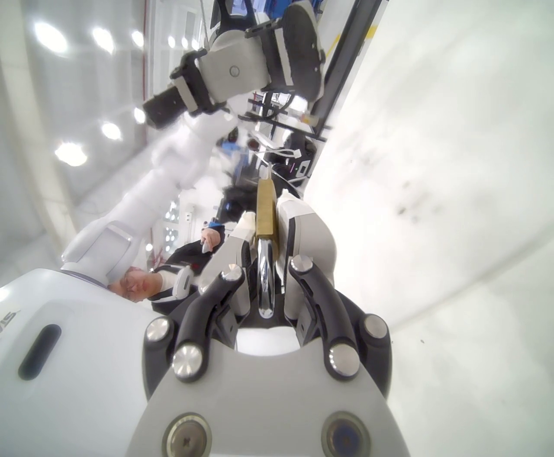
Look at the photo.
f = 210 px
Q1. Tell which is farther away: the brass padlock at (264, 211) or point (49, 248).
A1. point (49, 248)

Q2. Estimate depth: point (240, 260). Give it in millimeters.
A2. 92

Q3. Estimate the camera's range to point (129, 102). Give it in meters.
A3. 4.242

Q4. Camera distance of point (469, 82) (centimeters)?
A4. 19.5

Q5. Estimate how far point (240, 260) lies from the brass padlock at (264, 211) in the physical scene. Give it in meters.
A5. 0.028

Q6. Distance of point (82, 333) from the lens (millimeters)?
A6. 270

